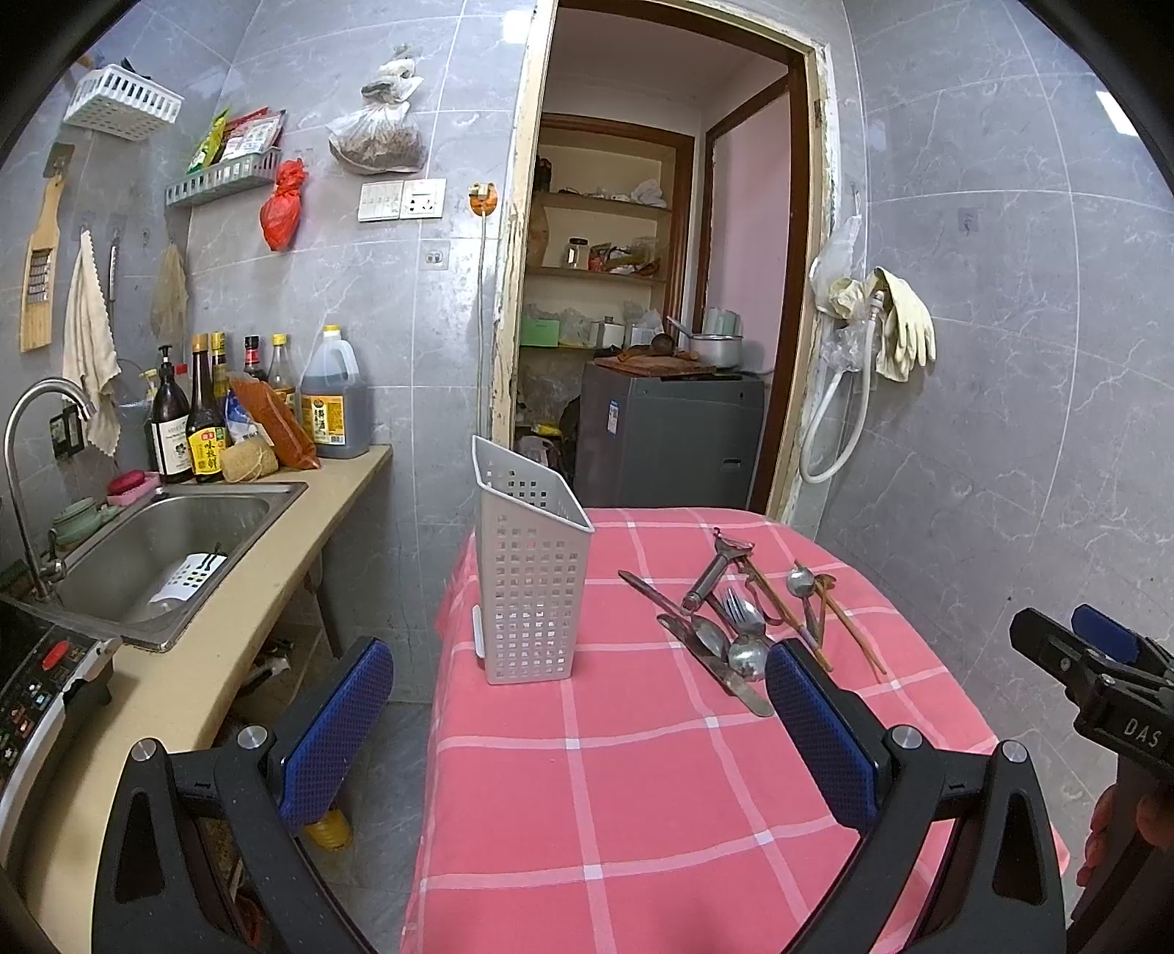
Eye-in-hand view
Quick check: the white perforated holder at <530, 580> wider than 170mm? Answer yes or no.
No
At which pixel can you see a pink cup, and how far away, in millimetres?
There isn't a pink cup in this view.
